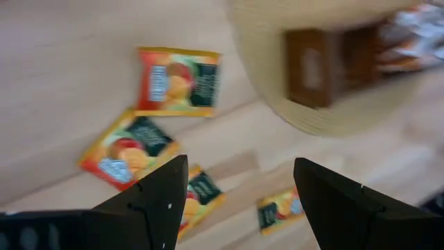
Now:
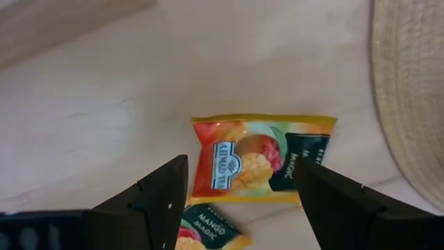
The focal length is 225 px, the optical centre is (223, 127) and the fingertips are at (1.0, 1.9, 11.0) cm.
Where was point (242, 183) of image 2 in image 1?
[170, 98]
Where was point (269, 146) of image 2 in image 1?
[185, 72]
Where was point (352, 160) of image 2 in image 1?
[232, 85]
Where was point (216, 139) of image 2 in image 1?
[152, 64]
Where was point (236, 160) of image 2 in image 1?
[165, 79]
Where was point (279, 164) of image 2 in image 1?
[192, 84]
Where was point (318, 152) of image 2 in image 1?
[212, 76]
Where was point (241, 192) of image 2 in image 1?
[170, 105]
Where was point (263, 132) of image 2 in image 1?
[181, 62]
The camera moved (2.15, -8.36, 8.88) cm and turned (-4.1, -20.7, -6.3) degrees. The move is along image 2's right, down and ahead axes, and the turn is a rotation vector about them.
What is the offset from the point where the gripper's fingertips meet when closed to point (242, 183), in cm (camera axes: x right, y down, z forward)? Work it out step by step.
Match in image 1: (170, 98)
Lens distortion: small
Corrected for the turn = (170, 98) rotated by (4.1, 20.7, 6.3) degrees = (257, 81)
Disparity in y = 81 - 183 = -102 px
Pixels from centre = 81 - 127 = -46 px
Depth = (focal length · move down - pixels from centre · move ahead) / disparity = (225 · (-8.36) - (-46) · 8.88) / (-102) = (-1881 - (-408.48)) / (-102) = -1472.52 / (-102) = 14.4 cm
Right of the camera = (x - centre x) · depth / focal length = (242 - 223) · 14.4 / 225 = 1.2 cm
Down from the camera = (y - centre y) · depth / focal length = (183 - 127) · 14.4 / 225 = 3.6 cm
Offset = (right, down, depth) - fingertips = (1.2, 3.6, 14.4) - (1.0, 1.9, 11.0) = (0.2, 1.7, 3.4) cm
Between the fingers? no
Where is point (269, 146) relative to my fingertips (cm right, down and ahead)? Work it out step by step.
Match in image 1: (185, 72)
Lens distortion: small
Corrected for the turn = (185, 72) rotated by (4.1, 20.7, 6.3) degrees = (275, 54)
Disparity in y = 54 - 146 = -92 px
Pixels from centre = 54 - 127 = -73 px
Depth = (focal length · move down - pixels from centre · move ahead) / disparity = (225 · (-8.36) - (-73) · 8.88) / (-92) = (-1881 - (-648.24)) / (-92) = -1232.76 / (-92) = 13.4 cm
Right of the camera = (x - centre x) · depth / focal length = (269 - 223) · 13.4 / 225 = 2.7 cm
Down from the camera = (y - centre y) · depth / focal length = (146 - 127) · 13.4 / 225 = 1.1 cm
Offset = (right, down, depth) - fingertips = (2.7, 1.1, 13.4) - (1.0, 1.9, 11.0) = (1.7, -0.8, 2.4) cm
Between the fingers? no
